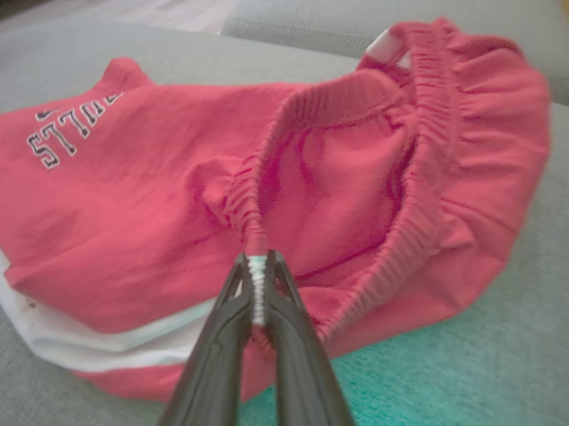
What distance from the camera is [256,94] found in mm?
142

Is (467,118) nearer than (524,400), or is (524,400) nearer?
(524,400)

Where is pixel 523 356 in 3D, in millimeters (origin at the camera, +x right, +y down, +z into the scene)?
(90, 54, 111)

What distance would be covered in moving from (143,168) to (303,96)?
8.2 cm

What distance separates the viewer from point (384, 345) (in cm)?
11.2

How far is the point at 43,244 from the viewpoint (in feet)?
0.366

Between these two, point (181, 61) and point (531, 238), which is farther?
point (181, 61)

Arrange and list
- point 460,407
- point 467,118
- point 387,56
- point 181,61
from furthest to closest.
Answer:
point 181,61 > point 387,56 > point 467,118 > point 460,407

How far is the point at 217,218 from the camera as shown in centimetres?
11.6

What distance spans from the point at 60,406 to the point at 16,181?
0.112 m

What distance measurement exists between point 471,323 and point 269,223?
0.089 m

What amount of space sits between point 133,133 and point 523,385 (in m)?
0.195

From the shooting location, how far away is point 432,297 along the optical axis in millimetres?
108

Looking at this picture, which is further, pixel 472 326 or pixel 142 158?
pixel 142 158

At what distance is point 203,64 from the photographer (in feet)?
0.946

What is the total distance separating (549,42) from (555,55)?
0.121 ft

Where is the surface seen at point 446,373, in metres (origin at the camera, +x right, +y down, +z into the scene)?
(0.059, 0.058, 0.106)

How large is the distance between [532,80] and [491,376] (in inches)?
4.67

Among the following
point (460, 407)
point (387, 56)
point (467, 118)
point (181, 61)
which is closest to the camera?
point (460, 407)

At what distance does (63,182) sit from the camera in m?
0.138

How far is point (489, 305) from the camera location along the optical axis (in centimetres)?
12.4

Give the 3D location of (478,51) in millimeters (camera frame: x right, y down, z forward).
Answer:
(85, -71, 139)

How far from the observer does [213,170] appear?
12.0 cm
